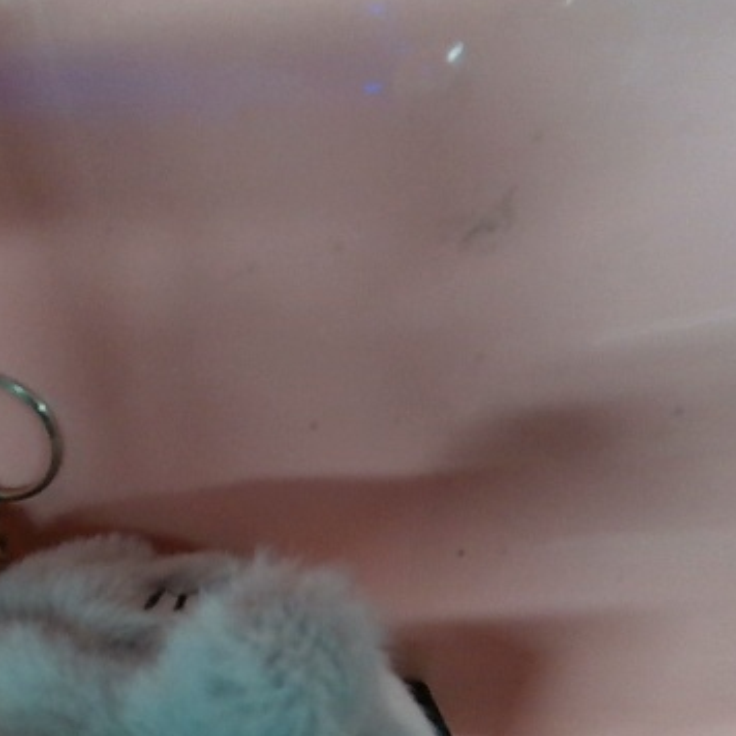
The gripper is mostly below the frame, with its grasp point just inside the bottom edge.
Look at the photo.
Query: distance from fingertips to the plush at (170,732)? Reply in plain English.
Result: The plush at (170,732) lies roughly 7.1cm from the fingertips.
